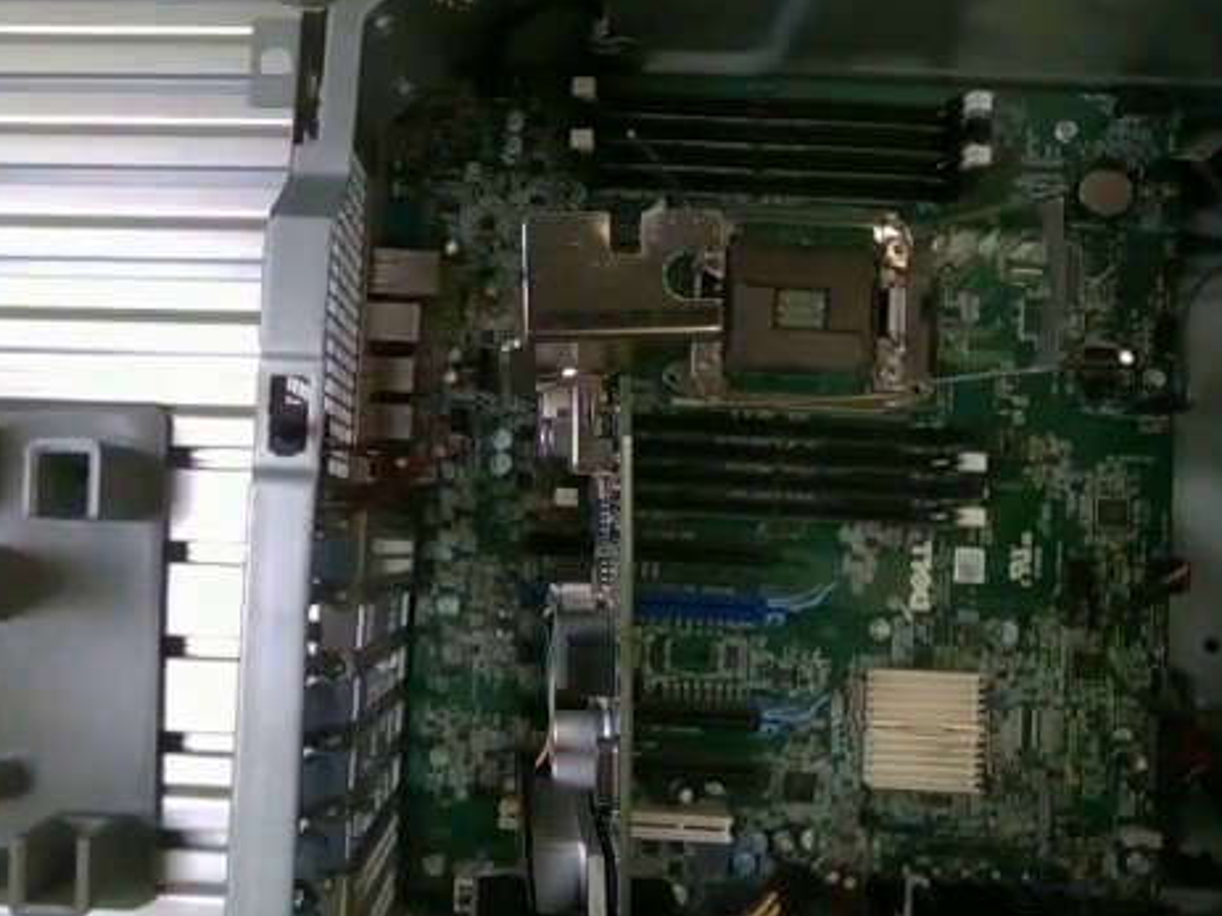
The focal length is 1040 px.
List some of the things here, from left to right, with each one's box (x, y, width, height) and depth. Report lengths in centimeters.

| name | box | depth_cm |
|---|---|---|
| blue plastic part | [304, 676, 52, 58] | 27.5 |
| blue plastic part | [311, 531, 45, 60] | 27.7 |
| green motherboard | [380, 92, 805, 813] | 39.7 |
| blue plastic part | [636, 581, 201, 45] | 39.7 |
| blue plastic part | [752, 689, 79, 47] | 38.6 |
| silver heatsink | [863, 671, 124, 124] | 38.7 |

